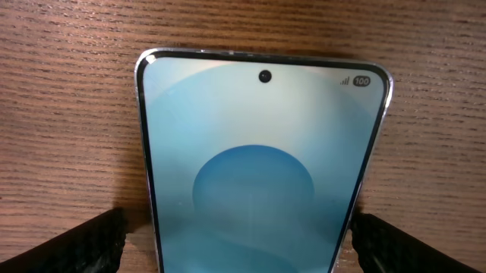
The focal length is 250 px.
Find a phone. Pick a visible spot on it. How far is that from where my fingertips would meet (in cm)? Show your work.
Where the fingertips would meet: at (240, 224), depth ≈ 9.5 cm
Phone: at (260, 122), depth ≈ 7.5 cm
Ahead = object depth - fingertip depth = 7.5 - 9.5 = -2.0 cm
Right of the fingertips ≈ 0.6 cm
Down from the fingertips ≈ -3.8 cm
Total distance = √(ahead² + right² + down²) = √((-2.0)² + 0.6² + (-3.8)²) = 4.3 cm
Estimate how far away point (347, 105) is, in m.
0.074
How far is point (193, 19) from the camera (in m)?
0.069
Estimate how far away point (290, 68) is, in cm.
6.9
